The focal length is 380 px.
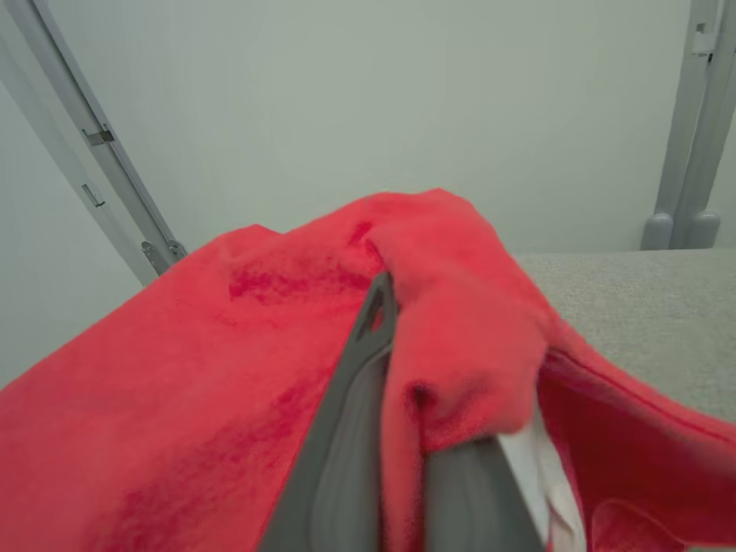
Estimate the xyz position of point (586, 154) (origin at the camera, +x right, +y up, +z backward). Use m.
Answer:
(0.325, 0.181, -0.525)

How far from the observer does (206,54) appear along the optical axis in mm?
603

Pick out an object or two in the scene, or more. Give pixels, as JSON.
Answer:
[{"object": "garment", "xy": [166, 383]}]

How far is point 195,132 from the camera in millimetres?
705

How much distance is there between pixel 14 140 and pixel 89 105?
1.075ft

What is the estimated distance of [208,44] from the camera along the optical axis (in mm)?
591

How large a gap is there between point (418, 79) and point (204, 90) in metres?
0.38

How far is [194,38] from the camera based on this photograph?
59.1 centimetres

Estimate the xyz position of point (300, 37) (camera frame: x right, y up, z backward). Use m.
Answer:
(-0.100, 0.357, -0.544)

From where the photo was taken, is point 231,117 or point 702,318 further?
point 231,117

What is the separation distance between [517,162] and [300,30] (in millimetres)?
382

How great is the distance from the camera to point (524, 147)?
1.792 ft

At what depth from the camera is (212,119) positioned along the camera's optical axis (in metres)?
0.68

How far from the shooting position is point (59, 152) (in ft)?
1.65

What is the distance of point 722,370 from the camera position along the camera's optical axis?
0.20 meters

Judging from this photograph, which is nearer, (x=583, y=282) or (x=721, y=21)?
(x=583, y=282)

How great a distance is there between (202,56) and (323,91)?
216mm

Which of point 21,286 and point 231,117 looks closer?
point 21,286
